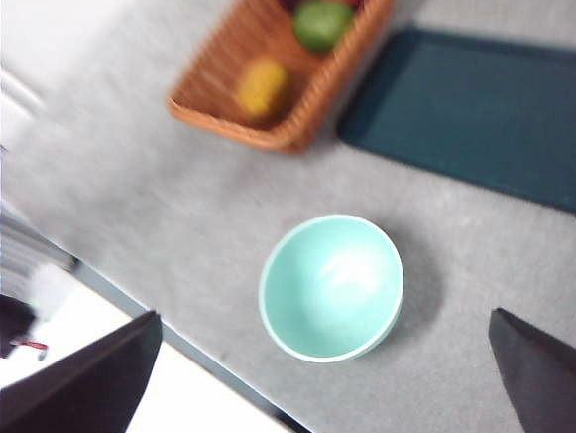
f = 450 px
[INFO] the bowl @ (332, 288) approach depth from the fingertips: 25 cm
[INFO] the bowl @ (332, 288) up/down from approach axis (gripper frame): 14 cm down
